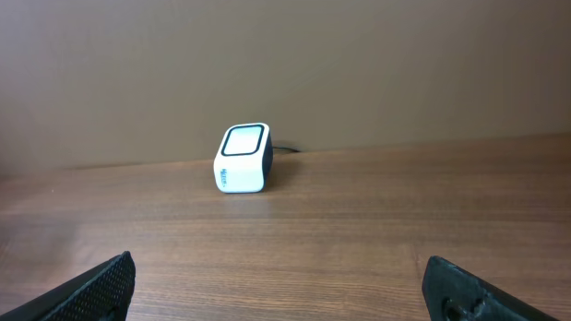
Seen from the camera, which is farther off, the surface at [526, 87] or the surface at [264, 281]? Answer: The surface at [526, 87].
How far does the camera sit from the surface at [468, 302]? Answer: 0.074 m.
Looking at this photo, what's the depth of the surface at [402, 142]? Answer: 0.598 m.
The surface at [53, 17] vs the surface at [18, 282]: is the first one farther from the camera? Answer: Yep.
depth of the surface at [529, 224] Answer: 0.353 m.
